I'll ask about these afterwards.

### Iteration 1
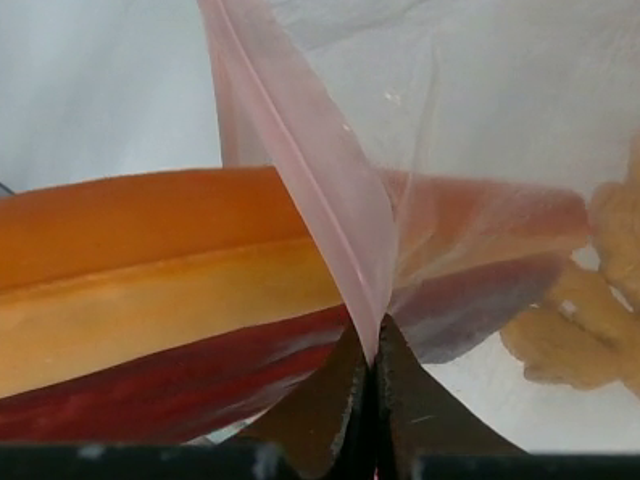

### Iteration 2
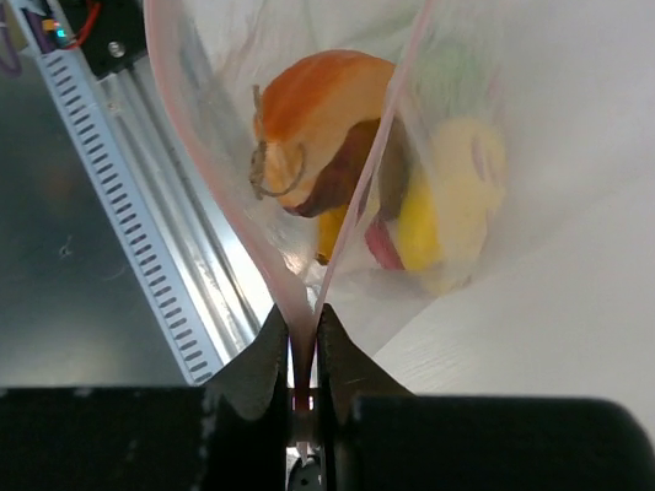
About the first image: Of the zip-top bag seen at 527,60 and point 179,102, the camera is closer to the zip-top bag seen at 527,60.

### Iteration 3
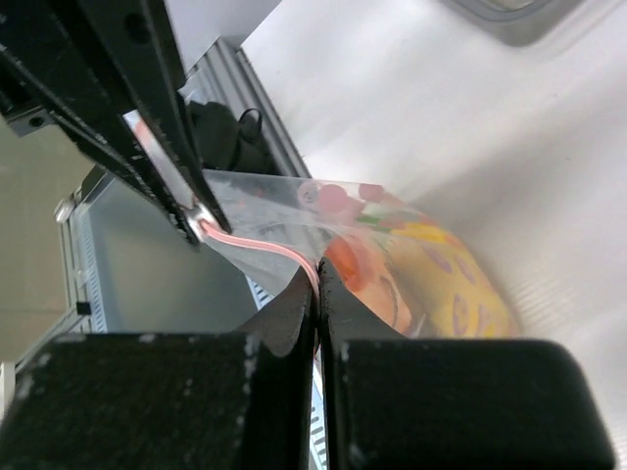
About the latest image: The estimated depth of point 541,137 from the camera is 40 cm.
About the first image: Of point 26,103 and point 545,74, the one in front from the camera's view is point 545,74.
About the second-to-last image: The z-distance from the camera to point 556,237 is 42 cm.
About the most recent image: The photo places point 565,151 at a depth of 38 cm.
